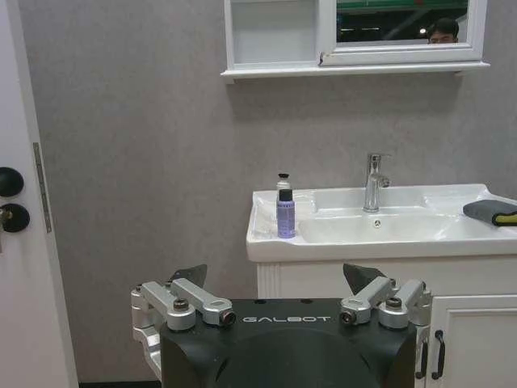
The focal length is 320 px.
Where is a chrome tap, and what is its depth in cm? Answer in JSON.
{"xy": [376, 181], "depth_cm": 103.1}
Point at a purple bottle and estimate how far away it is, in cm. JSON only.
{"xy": [284, 204], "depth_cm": 78.9}
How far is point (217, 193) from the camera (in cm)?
112.7
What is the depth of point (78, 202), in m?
1.136
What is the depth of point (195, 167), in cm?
111.0
